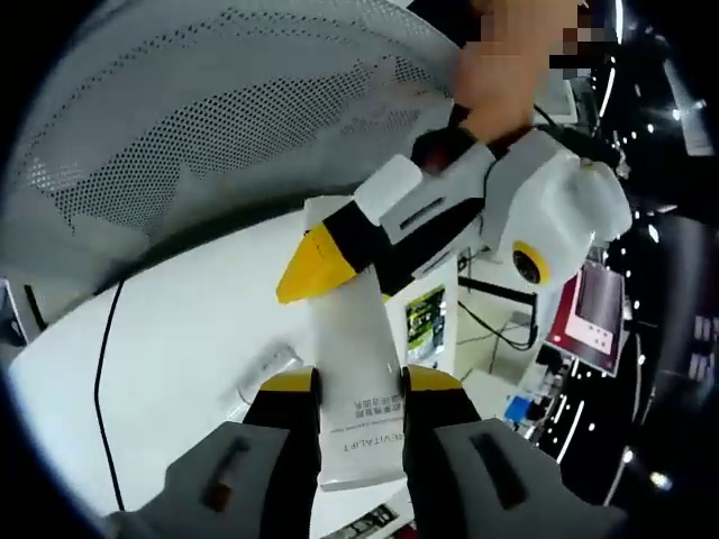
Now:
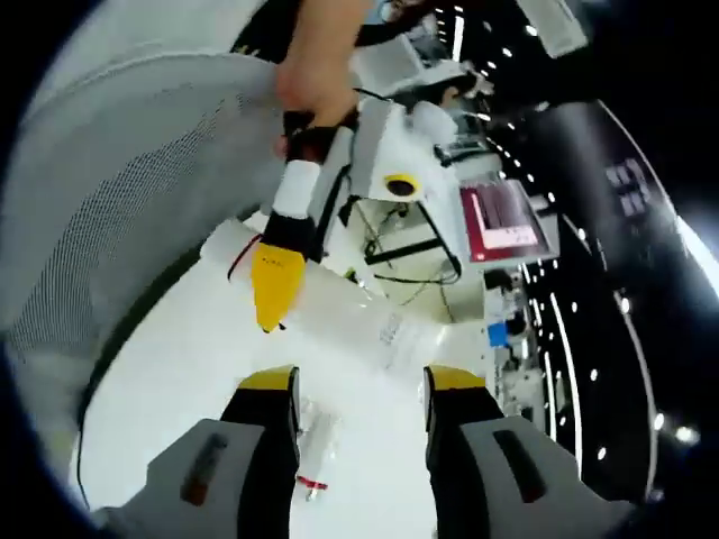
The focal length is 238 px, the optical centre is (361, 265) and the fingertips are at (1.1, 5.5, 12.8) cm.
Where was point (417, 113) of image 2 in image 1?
[589, 179]
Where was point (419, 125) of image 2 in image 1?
[585, 196]
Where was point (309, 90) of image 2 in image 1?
[479, 85]
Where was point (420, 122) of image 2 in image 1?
[589, 194]
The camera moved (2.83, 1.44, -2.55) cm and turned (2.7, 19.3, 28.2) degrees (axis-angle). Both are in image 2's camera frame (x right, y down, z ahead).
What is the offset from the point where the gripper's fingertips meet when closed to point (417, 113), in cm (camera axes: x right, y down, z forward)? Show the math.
In image 1: (589, 179)
Lens distortion: too large to triangulate
Depth ≈ 14.5 cm
Right of the camera ≈ 4.1 cm
Down from the camera ≈ -11.1 cm
Offset = (right, down, depth) - fingertips = (4.1, -11.1, 14.5) - (1.1, 5.5, 12.8) = (3.0, -16.6, 1.7) cm
Between the fingers? no
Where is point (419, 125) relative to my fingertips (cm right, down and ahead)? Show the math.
In image 1: (585, 196)
Lens distortion: too large to triangulate
Depth ≈ 14.8 cm
Right of the camera ≈ 4.2 cm
Down from the camera ≈ -10.2 cm
Offset = (right, down, depth) - fingertips = (4.2, -10.2, 14.8) - (1.1, 5.5, 12.8) = (3.1, -15.7, 2.0) cm
Between the fingers? no
